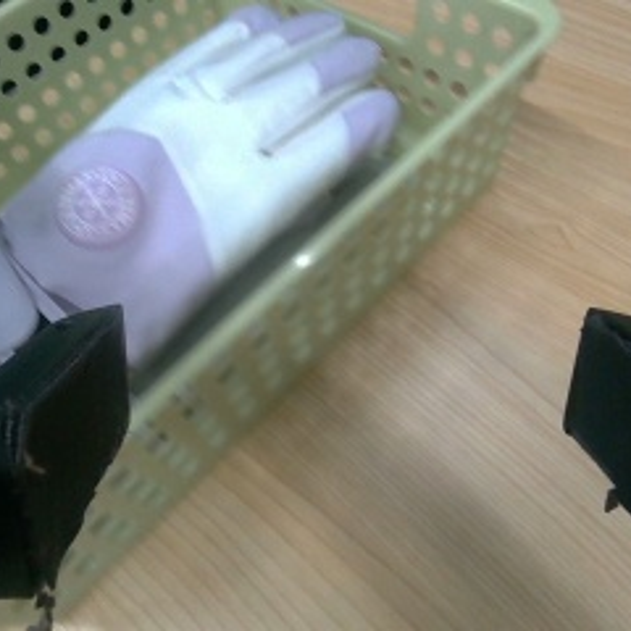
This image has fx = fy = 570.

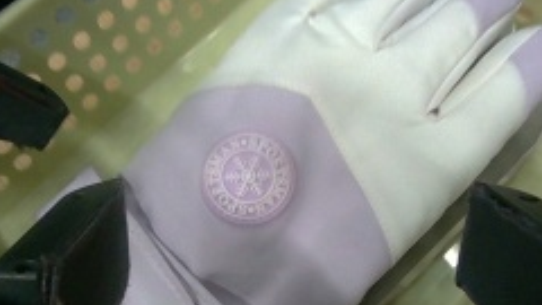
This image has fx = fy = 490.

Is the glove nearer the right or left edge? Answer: right
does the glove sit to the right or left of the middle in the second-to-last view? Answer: left
